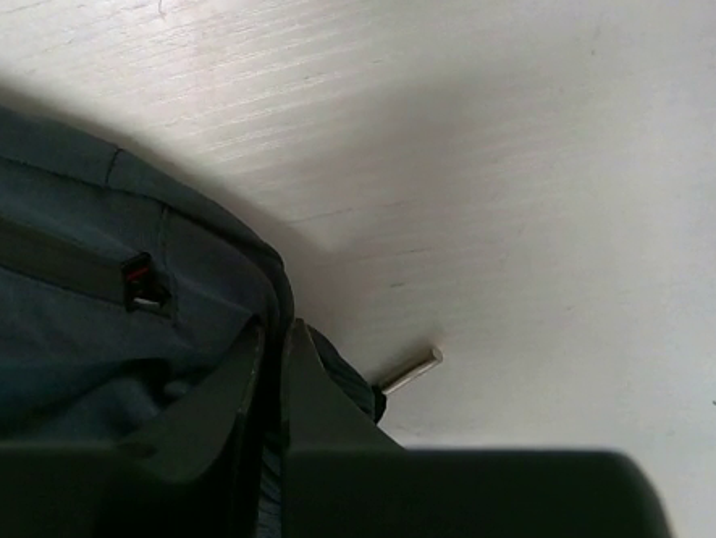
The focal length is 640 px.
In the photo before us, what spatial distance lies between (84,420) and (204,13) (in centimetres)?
10.7

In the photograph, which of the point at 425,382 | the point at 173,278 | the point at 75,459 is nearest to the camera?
the point at 75,459

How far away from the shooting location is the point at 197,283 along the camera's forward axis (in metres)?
0.15

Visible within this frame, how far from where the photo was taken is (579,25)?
0.13 meters

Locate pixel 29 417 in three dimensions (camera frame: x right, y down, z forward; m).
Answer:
(-0.088, 0.040, 0.163)

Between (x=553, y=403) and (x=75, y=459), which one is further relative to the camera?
(x=553, y=403)

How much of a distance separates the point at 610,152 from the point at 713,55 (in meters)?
0.03

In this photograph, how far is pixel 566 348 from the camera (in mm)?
171

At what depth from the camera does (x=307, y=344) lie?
0.13m

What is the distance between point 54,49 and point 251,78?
0.139ft

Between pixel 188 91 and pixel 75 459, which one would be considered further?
pixel 188 91

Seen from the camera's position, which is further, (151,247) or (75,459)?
(151,247)

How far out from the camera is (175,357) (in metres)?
0.16

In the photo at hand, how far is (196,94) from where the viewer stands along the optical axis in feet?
0.44

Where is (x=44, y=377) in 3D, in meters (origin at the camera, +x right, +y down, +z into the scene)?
(-0.082, 0.028, 0.158)

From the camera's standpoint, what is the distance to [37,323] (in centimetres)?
15.1

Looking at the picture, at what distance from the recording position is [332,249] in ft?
0.51

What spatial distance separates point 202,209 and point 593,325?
0.338ft

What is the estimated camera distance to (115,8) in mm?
124

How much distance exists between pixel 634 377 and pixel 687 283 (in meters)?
0.03

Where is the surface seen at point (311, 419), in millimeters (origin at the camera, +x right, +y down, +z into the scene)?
(-7, 21, 88)

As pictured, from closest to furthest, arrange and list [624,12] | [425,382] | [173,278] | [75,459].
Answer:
[75,459] → [624,12] → [173,278] → [425,382]

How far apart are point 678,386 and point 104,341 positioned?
15.2 cm
